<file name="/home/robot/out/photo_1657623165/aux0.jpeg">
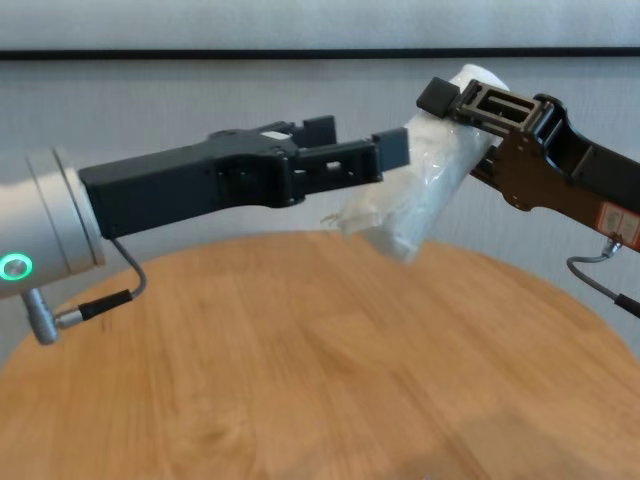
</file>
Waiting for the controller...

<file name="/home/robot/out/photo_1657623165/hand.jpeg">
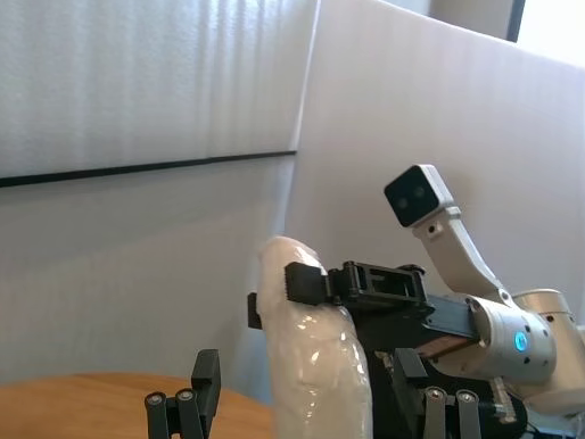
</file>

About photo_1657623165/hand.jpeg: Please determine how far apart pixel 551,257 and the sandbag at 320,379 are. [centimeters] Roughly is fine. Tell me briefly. 119 cm or so.
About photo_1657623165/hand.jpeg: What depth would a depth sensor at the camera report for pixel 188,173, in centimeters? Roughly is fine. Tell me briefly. Estimated at 86 cm.
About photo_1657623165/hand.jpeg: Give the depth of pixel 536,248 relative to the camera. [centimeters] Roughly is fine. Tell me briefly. Depth: 117 cm.
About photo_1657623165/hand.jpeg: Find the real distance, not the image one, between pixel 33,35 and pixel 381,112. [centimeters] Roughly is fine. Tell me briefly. They're about 89 cm apart.
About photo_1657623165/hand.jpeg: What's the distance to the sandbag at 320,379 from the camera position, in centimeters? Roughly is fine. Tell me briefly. 17 cm.
